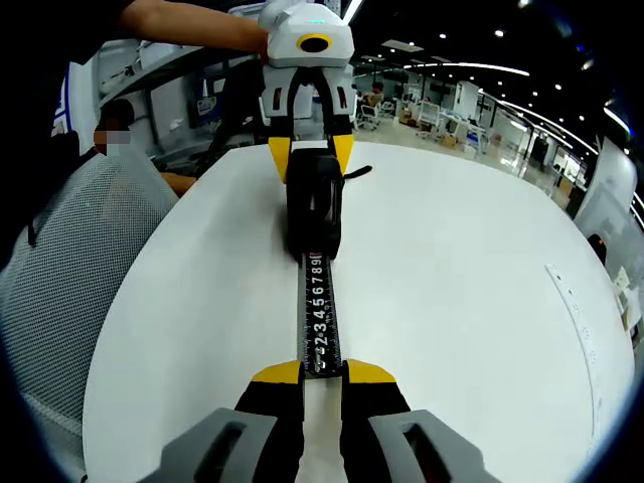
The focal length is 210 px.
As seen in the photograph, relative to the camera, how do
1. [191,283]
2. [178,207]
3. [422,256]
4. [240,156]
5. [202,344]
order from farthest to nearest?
1. [240,156]
2. [178,207]
3. [422,256]
4. [191,283]
5. [202,344]

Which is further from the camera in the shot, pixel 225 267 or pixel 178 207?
pixel 178 207

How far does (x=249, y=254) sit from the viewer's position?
0.20 meters

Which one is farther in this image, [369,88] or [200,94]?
[369,88]

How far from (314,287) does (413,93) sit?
19.235 ft

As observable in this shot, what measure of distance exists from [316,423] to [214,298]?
0.13 m

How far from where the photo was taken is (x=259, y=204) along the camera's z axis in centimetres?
26.5

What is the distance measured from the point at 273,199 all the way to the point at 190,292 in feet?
0.53

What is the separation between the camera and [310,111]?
954 mm

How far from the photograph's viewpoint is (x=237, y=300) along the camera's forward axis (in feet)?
0.53

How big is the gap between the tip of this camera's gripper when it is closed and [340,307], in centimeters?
4.3

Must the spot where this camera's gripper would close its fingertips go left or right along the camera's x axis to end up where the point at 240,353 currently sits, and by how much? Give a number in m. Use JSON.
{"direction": "left", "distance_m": 0.063}

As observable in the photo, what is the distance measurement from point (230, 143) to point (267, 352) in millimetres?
1063

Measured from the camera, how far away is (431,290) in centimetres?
17.3

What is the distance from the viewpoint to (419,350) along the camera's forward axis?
5.30 inches

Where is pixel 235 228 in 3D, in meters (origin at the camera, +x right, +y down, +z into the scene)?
(-0.102, -0.033, 0.228)

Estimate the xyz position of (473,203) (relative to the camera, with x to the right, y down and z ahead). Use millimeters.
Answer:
(258, -94, 296)

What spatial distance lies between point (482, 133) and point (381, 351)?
5332 millimetres

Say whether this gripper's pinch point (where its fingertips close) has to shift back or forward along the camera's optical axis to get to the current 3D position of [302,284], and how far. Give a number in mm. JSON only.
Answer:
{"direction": "forward", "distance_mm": 38}

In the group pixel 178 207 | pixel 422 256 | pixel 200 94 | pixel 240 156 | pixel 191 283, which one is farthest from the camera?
pixel 200 94

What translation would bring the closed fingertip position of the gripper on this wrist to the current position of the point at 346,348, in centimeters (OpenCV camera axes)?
(1.1, 0.1, 1.2)

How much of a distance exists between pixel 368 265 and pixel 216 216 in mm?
198

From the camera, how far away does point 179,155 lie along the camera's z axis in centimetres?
90.1

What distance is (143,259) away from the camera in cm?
19.1

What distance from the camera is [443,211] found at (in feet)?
0.87

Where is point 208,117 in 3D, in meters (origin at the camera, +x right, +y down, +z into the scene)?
(-1.222, -1.477, 1.629)

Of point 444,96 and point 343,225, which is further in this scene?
point 444,96
